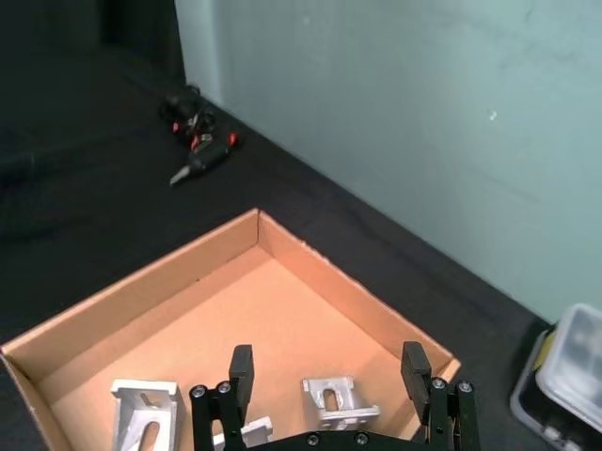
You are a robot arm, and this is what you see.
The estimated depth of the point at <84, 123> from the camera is 47.9 cm.
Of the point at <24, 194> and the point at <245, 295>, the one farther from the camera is the point at <24, 194>.
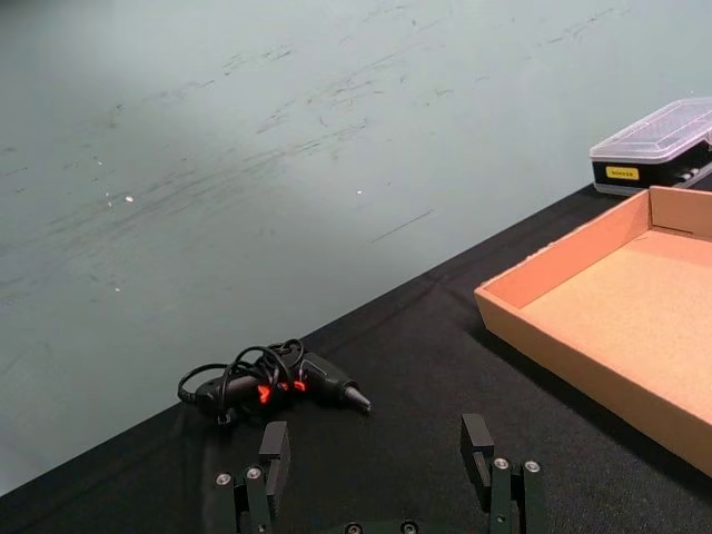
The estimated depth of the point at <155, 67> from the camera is 58.6 cm.
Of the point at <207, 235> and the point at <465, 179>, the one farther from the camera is the point at <465, 179>.
